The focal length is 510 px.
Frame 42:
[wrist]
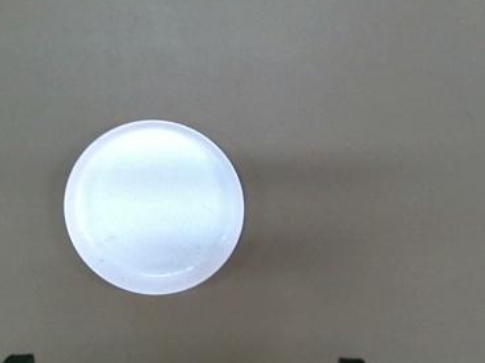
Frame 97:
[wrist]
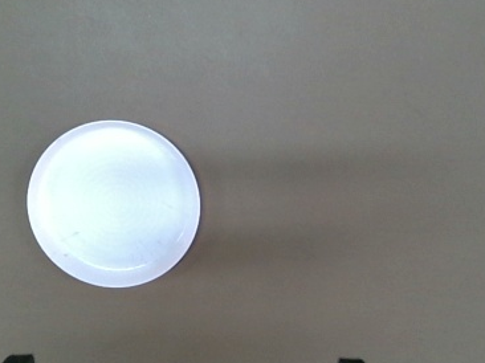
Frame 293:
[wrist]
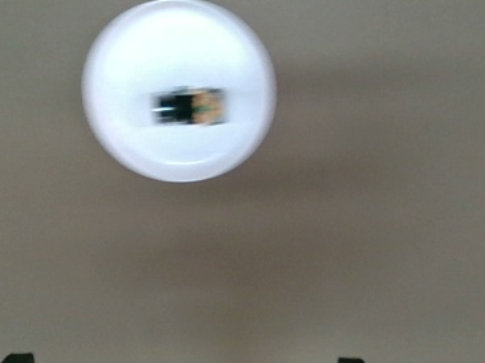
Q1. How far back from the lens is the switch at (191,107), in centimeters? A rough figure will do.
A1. 50cm

